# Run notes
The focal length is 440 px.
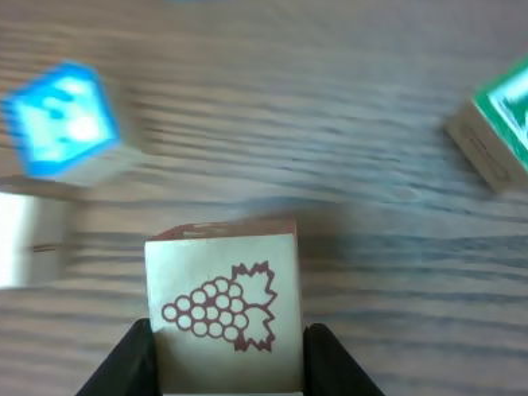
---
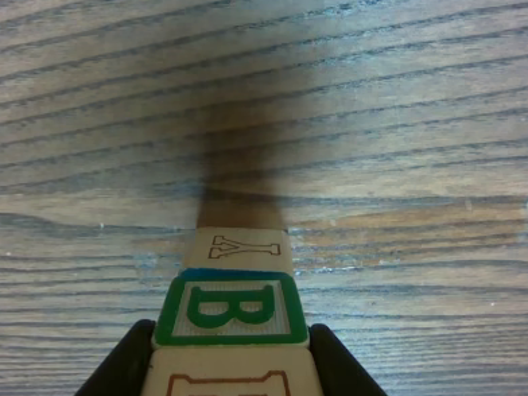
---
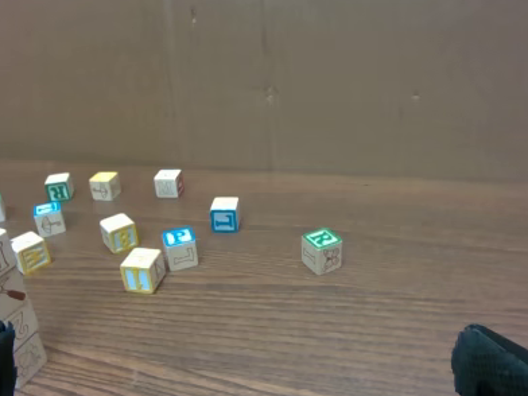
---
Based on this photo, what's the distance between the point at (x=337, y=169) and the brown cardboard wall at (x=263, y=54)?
189 millimetres

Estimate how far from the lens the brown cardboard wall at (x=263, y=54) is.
578 millimetres

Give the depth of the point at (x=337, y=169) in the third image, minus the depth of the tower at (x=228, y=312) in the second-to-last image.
533 millimetres

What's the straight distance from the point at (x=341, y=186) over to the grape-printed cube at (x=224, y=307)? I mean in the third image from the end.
78 millimetres

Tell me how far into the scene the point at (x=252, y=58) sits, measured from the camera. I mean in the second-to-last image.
126 millimetres

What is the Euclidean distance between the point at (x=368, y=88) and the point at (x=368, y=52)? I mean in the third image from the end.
13 millimetres

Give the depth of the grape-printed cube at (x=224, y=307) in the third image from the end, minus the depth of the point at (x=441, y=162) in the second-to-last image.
-51 millimetres

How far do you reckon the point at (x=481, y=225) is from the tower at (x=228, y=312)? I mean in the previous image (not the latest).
93 millimetres

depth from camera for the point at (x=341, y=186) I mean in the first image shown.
150 millimetres

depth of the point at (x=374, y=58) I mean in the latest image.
543 millimetres

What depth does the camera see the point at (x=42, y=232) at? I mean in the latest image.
506 millimetres

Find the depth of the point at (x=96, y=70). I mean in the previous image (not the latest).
127 millimetres

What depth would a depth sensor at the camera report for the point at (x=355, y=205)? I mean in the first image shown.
149 millimetres

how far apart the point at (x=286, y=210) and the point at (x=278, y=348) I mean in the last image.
222 millimetres

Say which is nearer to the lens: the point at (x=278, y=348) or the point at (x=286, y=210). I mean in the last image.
the point at (x=278, y=348)

